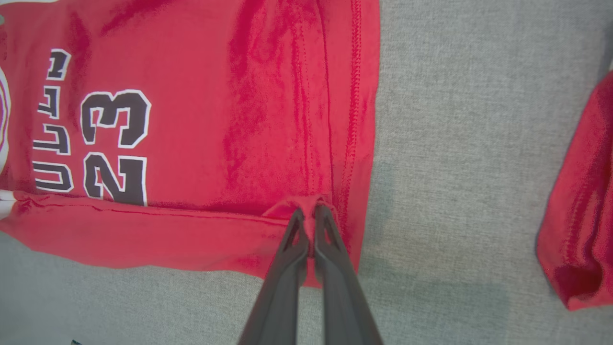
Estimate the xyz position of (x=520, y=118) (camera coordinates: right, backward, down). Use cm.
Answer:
(11.1, -11.8, -3.8)

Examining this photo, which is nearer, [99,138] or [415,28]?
[415,28]

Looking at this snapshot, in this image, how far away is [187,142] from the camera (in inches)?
6.21

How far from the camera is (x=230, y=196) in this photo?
0.501 ft

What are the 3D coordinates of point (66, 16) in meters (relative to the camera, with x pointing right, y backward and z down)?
(-0.183, -0.167, -0.134)

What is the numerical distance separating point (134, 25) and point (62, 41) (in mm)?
63

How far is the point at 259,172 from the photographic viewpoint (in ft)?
0.483

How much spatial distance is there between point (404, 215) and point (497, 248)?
0.164 ft

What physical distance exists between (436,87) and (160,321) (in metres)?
0.254

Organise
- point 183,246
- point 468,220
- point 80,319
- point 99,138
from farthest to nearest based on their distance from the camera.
point 80,319, point 99,138, point 183,246, point 468,220

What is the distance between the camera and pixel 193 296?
0.563ft

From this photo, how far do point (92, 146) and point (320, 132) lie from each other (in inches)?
7.07

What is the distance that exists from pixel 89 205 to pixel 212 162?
116 mm

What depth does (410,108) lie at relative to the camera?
0.130 meters

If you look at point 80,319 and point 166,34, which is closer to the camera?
point 166,34

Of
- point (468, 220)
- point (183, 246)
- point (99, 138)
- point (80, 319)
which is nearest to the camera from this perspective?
point (468, 220)

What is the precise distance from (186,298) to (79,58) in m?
0.202

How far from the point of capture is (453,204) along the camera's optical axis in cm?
12.6

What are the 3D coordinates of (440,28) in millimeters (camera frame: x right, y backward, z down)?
(75, -128, -91)

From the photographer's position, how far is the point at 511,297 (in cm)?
12.1

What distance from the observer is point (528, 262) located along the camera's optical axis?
0.389ft

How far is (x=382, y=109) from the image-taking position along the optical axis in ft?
0.437
